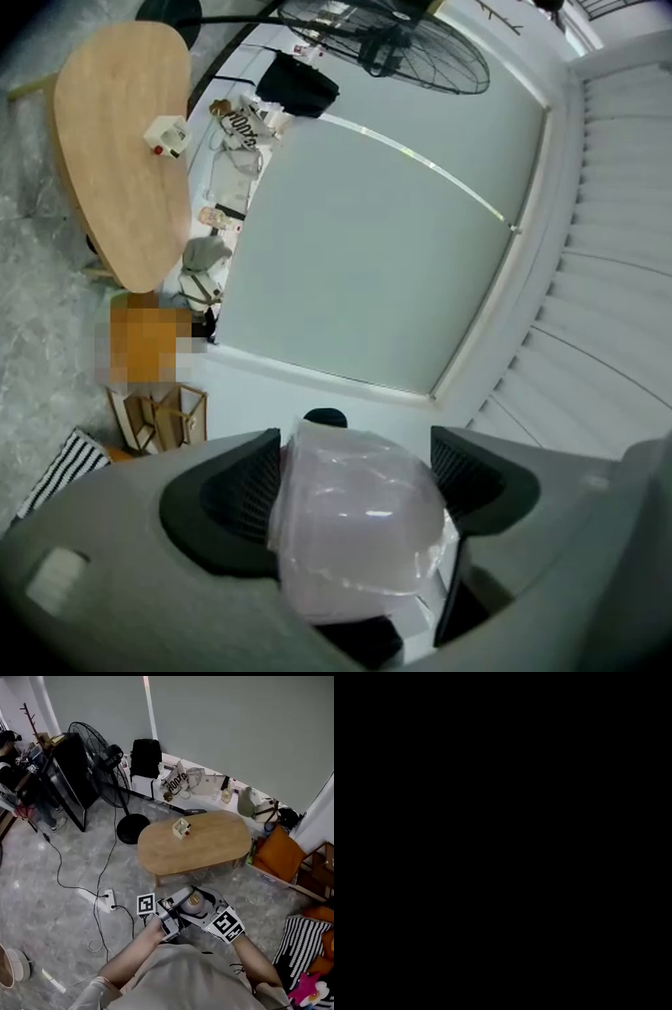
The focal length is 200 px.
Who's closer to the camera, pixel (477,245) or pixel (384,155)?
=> pixel (384,155)
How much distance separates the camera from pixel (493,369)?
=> 1.46 meters
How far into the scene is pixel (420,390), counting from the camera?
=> 1.79 meters
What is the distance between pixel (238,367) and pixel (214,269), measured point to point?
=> 0.65 meters
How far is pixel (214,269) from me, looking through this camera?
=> 1.12 meters
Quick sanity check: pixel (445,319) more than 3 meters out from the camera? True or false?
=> false
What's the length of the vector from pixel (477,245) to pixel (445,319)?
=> 0.70 meters
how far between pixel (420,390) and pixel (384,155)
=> 2.01 meters
